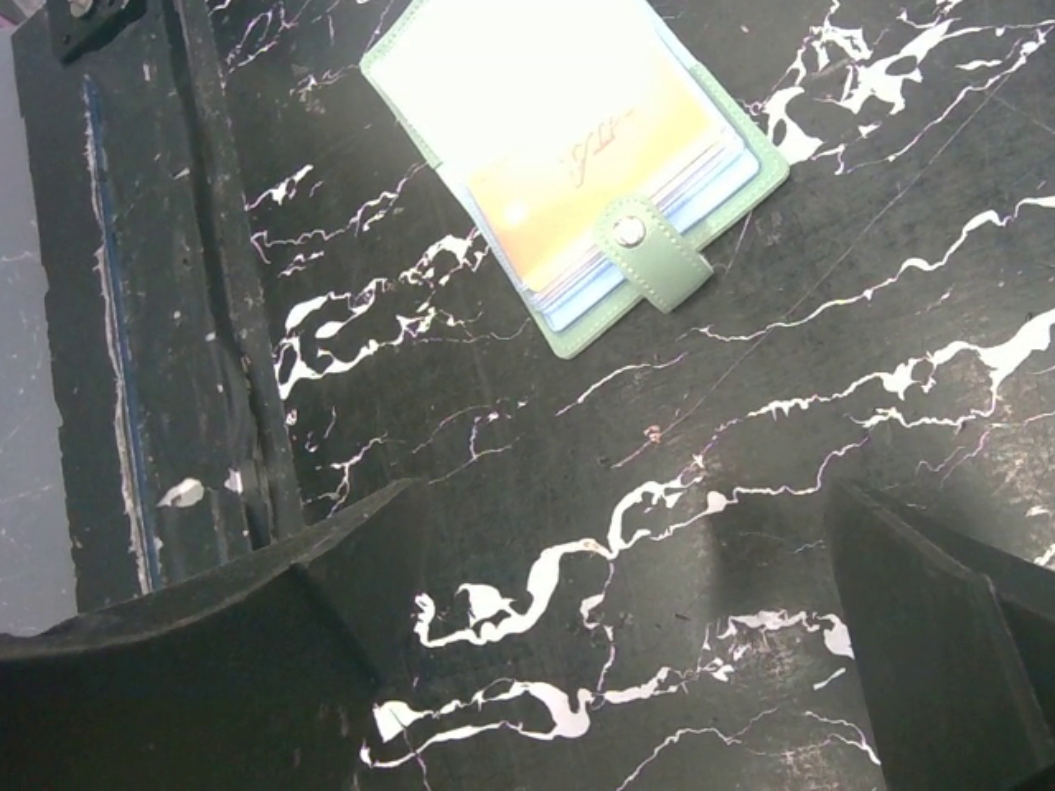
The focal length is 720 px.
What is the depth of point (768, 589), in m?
0.226
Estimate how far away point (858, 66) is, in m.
0.235
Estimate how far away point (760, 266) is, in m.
0.240
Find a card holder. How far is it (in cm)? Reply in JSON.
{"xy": [656, 256], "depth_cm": 22.6}
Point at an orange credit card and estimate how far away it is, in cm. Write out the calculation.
Position in the image: (549, 185)
Edge pixels: (497, 238), (696, 88)
Apparent span = √((696 - 497)² + (238 - 88)²) = 249 px
Real span ≈ 8.8 cm
Depth = focal length · real span / apparent span = 720 · 8.8 / 249 = 25.4 cm
